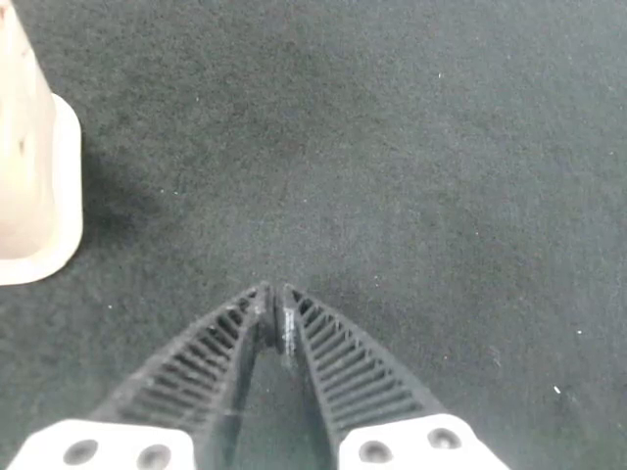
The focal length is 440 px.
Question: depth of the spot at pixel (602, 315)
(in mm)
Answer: Maybe 225 millimetres.

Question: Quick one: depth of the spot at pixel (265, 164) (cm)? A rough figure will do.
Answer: 20 centimetres.

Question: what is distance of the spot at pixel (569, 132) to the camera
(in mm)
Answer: I'd say 258 millimetres.

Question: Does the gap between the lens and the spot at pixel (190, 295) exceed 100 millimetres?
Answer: Yes.

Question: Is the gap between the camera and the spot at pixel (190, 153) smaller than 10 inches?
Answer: Yes.

